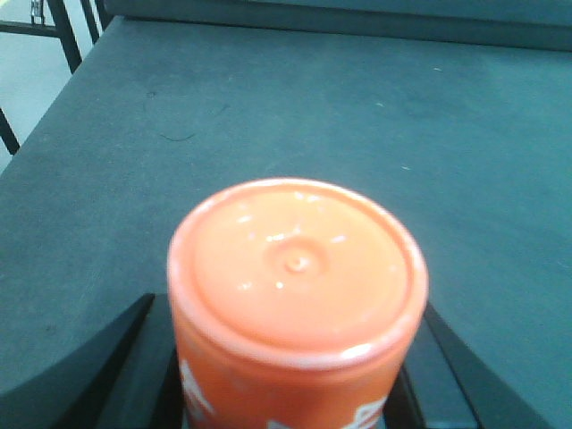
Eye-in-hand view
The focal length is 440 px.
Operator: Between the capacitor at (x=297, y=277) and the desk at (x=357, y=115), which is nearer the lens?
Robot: capacitor
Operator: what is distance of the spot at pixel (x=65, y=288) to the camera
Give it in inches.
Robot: 14.5
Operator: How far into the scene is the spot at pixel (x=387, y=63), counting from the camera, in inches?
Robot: 24.3
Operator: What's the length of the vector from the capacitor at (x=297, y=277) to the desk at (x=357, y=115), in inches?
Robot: 18.7
